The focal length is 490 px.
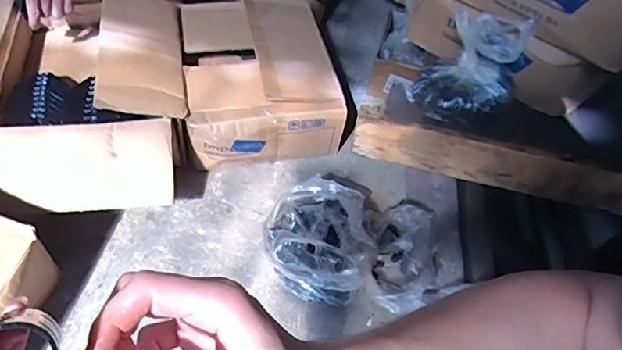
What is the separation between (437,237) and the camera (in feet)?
2.717

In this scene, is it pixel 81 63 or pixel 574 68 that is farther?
pixel 81 63

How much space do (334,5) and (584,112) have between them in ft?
2.390

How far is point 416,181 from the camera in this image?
3.021ft

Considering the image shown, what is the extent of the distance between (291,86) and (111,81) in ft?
0.954

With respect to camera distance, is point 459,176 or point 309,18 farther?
point 309,18

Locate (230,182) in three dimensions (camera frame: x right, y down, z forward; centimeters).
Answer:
(-14.6, 1.3, 88.5)

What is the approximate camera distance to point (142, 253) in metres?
0.774

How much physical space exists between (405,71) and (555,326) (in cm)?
74.5

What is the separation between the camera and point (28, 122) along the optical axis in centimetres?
80.0

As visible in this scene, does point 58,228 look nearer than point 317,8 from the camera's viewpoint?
Yes

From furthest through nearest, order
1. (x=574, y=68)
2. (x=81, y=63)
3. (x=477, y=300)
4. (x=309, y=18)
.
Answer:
(x=309, y=18) → (x=81, y=63) → (x=574, y=68) → (x=477, y=300)

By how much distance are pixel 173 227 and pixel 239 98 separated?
0.814 feet

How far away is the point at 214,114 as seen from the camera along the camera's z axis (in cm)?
82.0

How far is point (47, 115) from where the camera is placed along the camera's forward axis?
32.17 inches

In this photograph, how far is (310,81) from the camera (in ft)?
2.834

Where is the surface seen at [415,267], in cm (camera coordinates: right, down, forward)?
(17.0, 15.1, 79.2)

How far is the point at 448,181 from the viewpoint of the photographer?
0.907 meters

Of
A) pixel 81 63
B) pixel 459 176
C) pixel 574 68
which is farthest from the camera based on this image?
pixel 81 63

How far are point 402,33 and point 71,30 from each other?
695mm

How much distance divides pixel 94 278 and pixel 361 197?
1.416 ft

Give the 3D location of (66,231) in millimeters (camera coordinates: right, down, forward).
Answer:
(-387, 90, 772)

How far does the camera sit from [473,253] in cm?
79.5
